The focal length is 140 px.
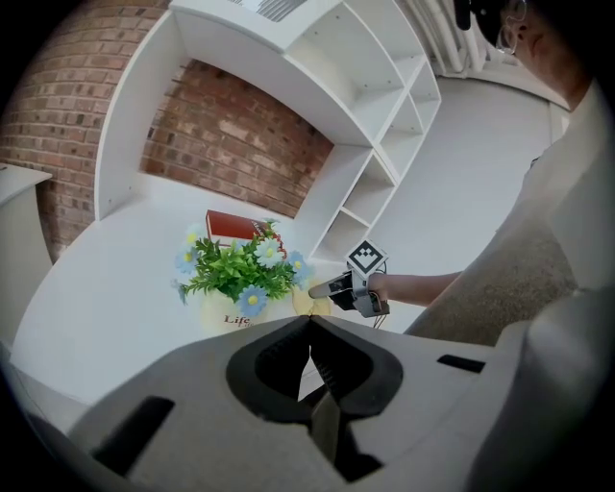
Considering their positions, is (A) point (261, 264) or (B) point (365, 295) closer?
(A) point (261, 264)

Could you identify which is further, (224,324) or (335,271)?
(335,271)

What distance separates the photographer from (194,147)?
415 millimetres

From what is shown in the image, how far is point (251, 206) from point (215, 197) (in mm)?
154

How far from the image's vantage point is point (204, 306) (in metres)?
0.179

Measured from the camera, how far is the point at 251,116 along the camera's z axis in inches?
17.74

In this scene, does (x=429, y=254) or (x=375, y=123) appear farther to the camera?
(x=429, y=254)

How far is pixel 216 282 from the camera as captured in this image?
166 mm

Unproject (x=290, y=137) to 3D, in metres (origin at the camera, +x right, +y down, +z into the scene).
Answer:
(-0.081, -0.495, 0.577)

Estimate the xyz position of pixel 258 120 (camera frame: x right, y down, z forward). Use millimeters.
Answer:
(-208, -515, 472)

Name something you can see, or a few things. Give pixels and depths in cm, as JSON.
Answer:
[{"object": "pot", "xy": [229, 310], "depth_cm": 18.2}]

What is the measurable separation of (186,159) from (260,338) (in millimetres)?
695

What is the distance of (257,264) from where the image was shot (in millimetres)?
179

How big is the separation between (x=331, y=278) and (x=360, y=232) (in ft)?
1.064

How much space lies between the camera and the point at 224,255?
0.144 meters

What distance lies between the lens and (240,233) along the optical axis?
0.443 m

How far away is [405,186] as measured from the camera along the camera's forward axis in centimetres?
91.0

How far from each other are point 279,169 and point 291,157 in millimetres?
87
